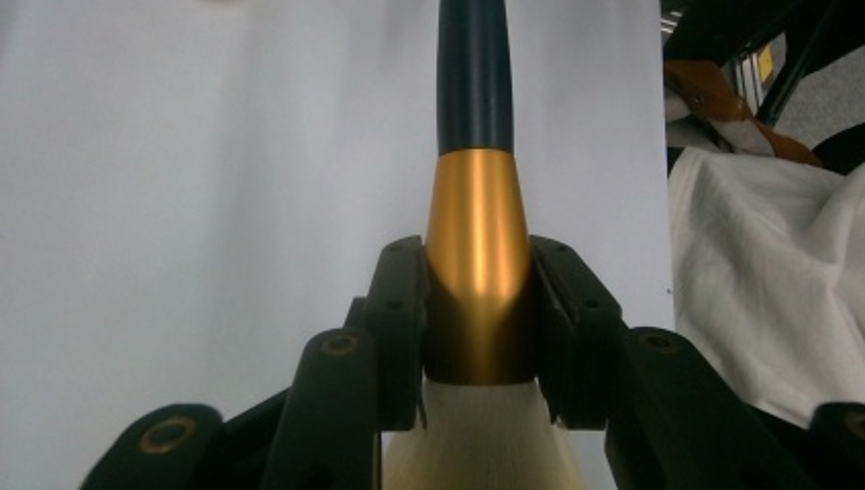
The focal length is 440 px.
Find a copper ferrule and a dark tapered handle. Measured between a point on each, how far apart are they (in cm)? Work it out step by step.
Copper ferrule: pixel (478, 341), depth ≈ 7.7 cm
Dark tapered handle: pixel (476, 103), depth ≈ 8.1 cm
Offset across the image ≈ 4.3 cm
Depth offset = 8.1 − 7.7 = 0.4 cm
Distance = √(offset across the image² + depth offset²) = √(4.3² + 0.4²) = 4.3 cm
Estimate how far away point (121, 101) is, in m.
0.176
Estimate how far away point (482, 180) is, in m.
0.079
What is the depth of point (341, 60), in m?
0.206
